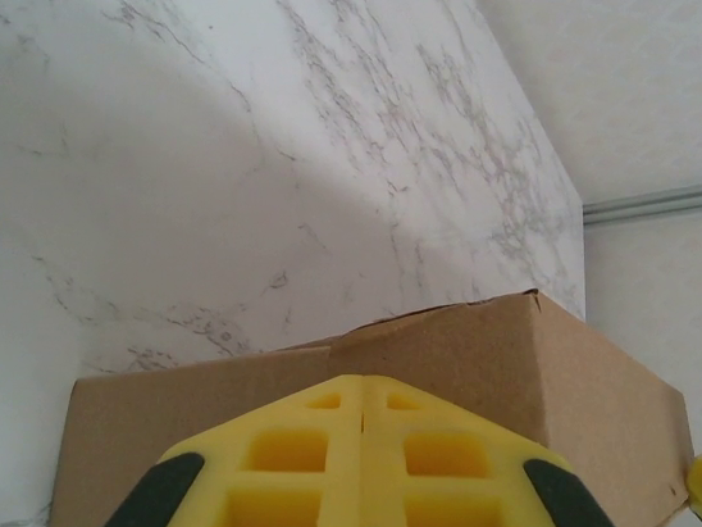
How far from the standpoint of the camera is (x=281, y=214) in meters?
0.273

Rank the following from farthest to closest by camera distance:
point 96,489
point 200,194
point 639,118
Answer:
point 639,118 > point 200,194 > point 96,489

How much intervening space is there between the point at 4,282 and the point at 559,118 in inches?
29.45

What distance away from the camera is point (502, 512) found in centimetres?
5.6

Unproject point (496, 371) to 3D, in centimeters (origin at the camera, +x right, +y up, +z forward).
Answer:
(3.1, -2.3, 10.6)

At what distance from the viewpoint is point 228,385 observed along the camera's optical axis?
0.431 feet

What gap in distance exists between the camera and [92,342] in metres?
0.187

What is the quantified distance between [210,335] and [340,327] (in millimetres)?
93

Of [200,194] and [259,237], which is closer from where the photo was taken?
[200,194]

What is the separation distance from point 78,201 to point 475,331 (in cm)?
15.6

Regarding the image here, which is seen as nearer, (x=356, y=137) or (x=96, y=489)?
(x=96, y=489)

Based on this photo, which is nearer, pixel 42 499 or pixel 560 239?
pixel 42 499

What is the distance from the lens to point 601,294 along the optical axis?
34.11 inches

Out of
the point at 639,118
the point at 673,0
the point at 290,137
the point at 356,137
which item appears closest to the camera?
the point at 290,137

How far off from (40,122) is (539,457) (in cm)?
19.4

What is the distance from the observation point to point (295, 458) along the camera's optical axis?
74 mm

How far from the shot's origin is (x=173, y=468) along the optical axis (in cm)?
6.2

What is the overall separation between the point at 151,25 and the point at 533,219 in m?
0.529

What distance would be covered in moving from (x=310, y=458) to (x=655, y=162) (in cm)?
88.5

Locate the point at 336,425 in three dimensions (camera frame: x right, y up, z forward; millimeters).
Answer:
(-2, -23, 72)

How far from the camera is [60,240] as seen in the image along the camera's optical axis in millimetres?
182

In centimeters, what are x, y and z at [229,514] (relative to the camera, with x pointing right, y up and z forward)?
(-1.4, -2.9, 6.0)

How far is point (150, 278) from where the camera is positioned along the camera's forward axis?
0.208 meters
